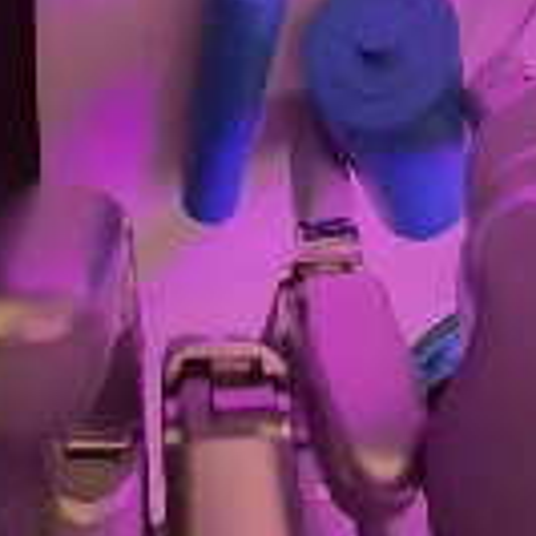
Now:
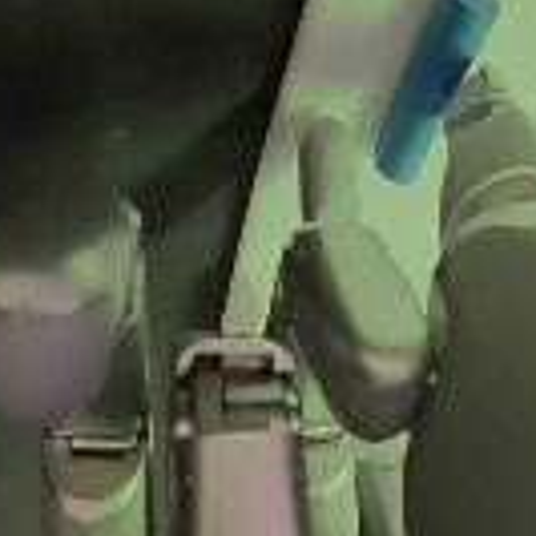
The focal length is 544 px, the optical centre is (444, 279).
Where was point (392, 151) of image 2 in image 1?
[196, 181]
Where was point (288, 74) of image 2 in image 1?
[45, 109]
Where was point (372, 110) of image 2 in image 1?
[173, 132]
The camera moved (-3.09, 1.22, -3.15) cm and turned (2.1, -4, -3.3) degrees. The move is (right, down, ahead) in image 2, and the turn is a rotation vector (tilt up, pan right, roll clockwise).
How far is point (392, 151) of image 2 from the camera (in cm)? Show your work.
Same point in image 1: (196, 181)
Lens distortion: too large to triangulate
Estimated depth ≈ 14.5 cm
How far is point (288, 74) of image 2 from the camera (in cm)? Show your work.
Same point in image 1: (45, 109)
Lens distortion: too large to triangulate
Estimated depth ≈ 12.2 cm
